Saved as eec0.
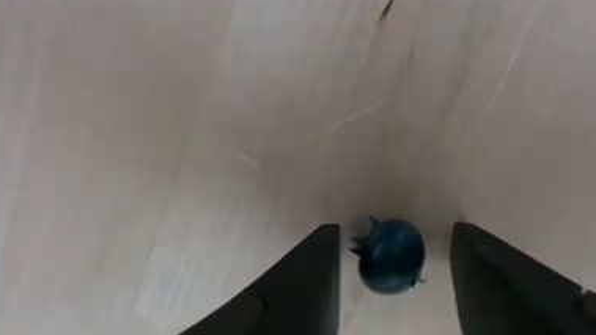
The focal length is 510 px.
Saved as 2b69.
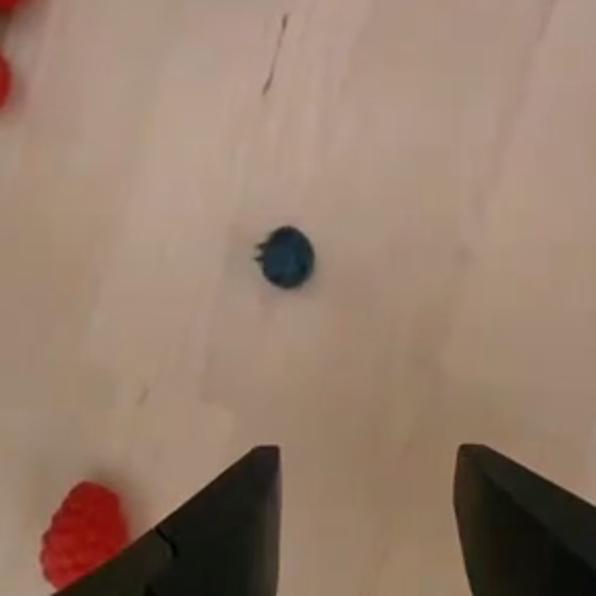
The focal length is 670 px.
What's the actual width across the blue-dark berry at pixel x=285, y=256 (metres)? Approx. 0.015 m
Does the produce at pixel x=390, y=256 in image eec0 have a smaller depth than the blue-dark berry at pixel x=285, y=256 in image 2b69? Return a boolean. True
